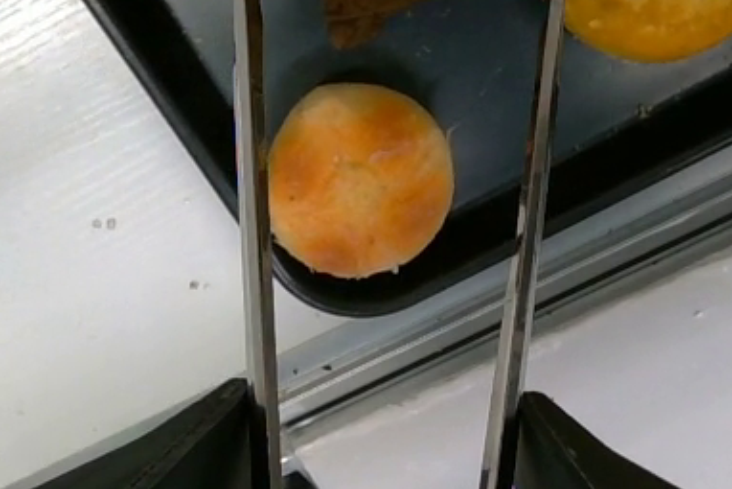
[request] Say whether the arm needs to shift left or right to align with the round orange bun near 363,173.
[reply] My answer: left.
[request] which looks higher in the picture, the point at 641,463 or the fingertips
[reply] The fingertips are higher in the picture.
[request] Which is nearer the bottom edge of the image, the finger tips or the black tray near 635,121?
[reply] The finger tips are closer to the bottom edge than the black tray near 635,121.
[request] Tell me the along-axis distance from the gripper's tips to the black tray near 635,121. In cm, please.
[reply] Estimated 15.6 cm.
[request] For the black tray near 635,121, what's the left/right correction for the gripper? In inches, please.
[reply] For the black tray near 635,121: 3.5 in right.
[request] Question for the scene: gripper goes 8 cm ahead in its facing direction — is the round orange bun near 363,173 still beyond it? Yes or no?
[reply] Yes
